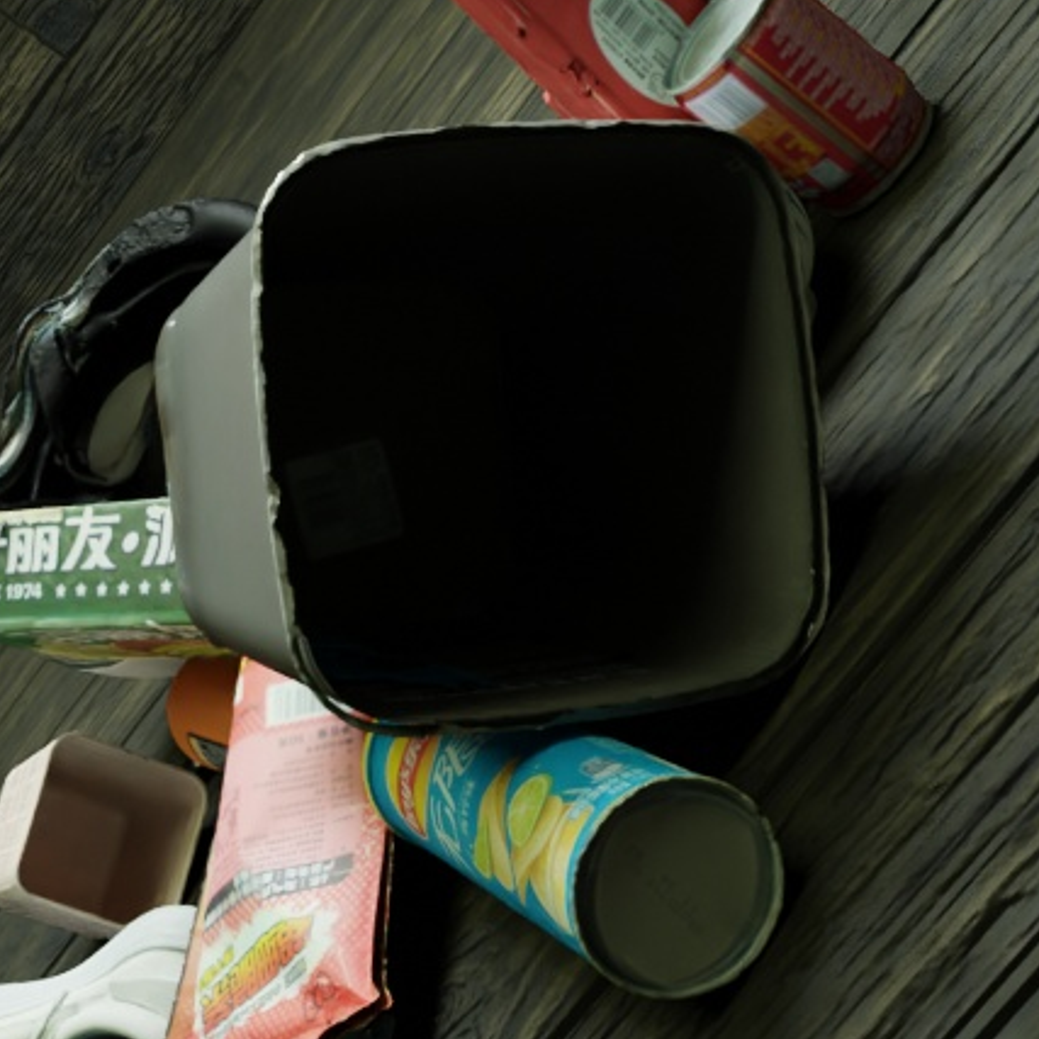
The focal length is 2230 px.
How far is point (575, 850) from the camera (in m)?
0.732
